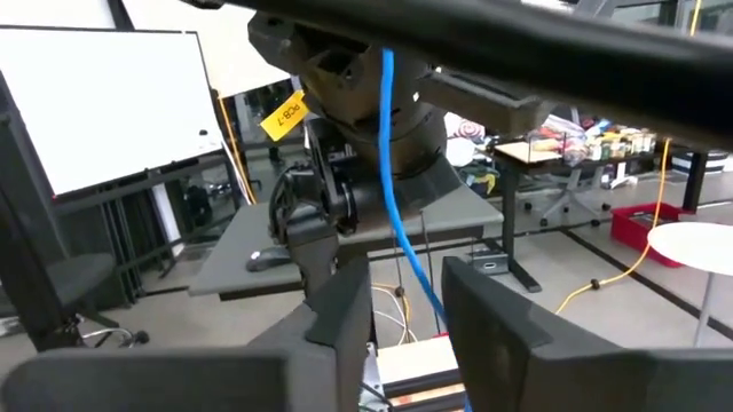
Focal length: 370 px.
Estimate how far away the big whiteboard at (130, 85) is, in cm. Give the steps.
Real size ≈ 114.2 cm
Edge pixels: (21, 113), (203, 67)
Size in pixels = √((203 − 21)² + (113 − 67)²) = 188 px
Distance = focal length × real size ÷ size in pixels = 370 × 114.2 ÷ 188 = 224.8 cm
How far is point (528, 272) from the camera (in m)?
2.447
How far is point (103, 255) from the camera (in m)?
1.822
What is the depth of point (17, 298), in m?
0.469
